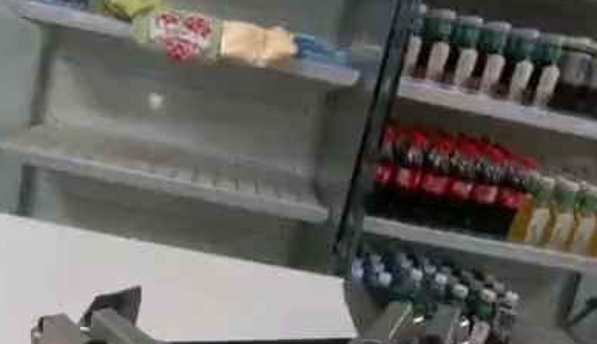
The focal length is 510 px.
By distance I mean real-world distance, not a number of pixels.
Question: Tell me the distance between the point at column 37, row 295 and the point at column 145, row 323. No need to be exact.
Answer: 11 centimetres

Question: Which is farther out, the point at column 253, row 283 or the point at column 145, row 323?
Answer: the point at column 253, row 283

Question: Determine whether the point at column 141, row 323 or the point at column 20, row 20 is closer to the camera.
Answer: the point at column 141, row 323

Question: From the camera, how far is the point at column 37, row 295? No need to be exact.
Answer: 48 centimetres

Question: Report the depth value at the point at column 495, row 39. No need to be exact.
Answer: 136 centimetres

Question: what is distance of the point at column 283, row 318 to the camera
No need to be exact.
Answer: 58 centimetres

